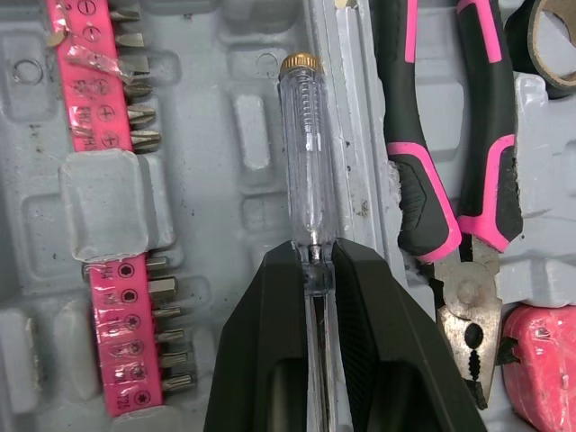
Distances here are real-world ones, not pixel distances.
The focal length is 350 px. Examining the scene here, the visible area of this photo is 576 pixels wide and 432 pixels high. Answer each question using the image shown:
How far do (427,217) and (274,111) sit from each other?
0.06m

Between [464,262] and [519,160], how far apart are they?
1.81 inches

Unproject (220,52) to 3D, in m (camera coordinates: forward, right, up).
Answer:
(0.118, -0.023, 0.056)

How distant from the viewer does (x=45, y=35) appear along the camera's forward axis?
110mm

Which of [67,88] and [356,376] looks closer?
[356,376]

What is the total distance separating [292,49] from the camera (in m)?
0.12

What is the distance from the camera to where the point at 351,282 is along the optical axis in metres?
0.08

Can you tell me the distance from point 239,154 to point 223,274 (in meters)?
0.04

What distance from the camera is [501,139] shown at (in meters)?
0.13

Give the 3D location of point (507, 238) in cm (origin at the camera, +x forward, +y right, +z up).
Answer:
(12.7, 8.0, -0.8)

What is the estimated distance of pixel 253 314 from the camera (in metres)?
0.07

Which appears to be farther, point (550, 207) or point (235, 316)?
point (550, 207)

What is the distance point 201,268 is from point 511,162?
119 millimetres

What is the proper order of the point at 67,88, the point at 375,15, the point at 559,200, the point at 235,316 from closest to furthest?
1. the point at 235,316
2. the point at 67,88
3. the point at 375,15
4. the point at 559,200

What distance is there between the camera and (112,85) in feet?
0.34

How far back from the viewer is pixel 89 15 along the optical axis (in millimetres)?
103

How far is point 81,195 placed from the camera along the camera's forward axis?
0.328 ft

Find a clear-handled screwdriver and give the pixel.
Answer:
(304,154)

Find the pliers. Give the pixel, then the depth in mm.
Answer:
(485,136), 128 mm
